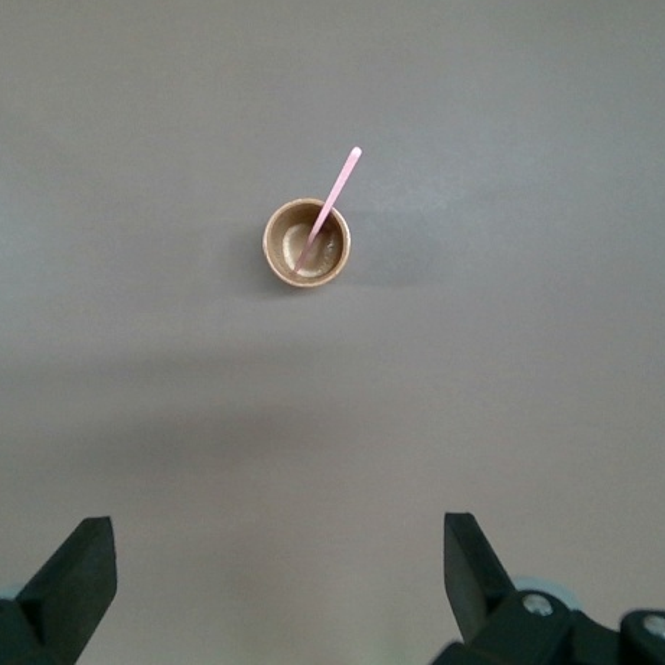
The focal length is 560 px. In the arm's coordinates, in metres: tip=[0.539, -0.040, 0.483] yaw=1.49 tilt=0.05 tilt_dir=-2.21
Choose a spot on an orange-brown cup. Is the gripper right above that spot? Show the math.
Orange-brown cup: pixel (309, 245)
Spot straight below the gripper: (322, 335)
Error right in the picture ≈ -0.010 m
Error up in the picture ≈ 0.101 m
Picture right, in the arm's axes = (cos(yaw), sin(yaw)) = (cos(1.49), sin(1.49)) = (0.081, 0.997)
Picture up, in the arm's axes = (-sin(yaw), cos(yaw)) = (-0.997, 0.081)
Move = error right * picture right + error up * picture up = -0.010 * (0.081, 0.997) + 0.101 * (-0.997, 0.081) = (-0.102, -0.002) m
Goal = tip + move = (0.539, -0.040) + (-0.102, -0.002) = (0.437, -0.042) m
Distance to move = sqrt((-0.102)^2 + (-0.002)^2) = 0.102 m
Lined up (within 0.02 m)? 0.102 >= 0.02, so no
